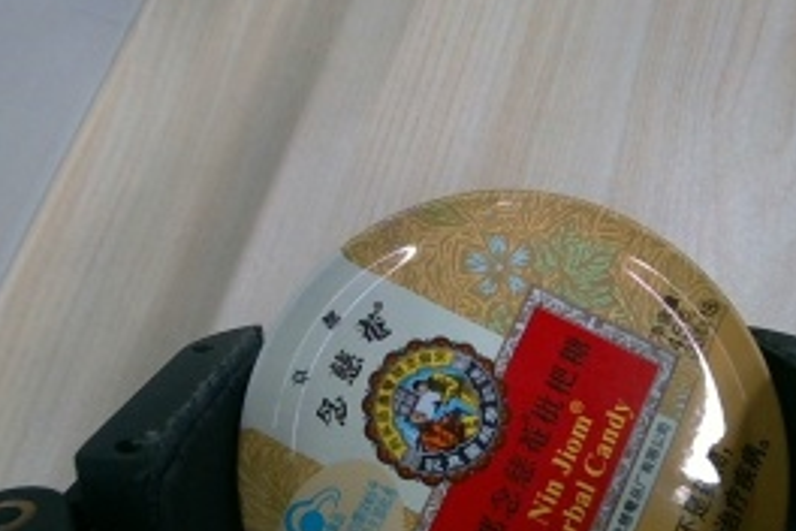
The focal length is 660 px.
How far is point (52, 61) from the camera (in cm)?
15.2
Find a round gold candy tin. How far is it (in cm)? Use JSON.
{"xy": [511, 445], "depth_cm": 7.8}
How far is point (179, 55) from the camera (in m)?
0.155
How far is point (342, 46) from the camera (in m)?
0.158
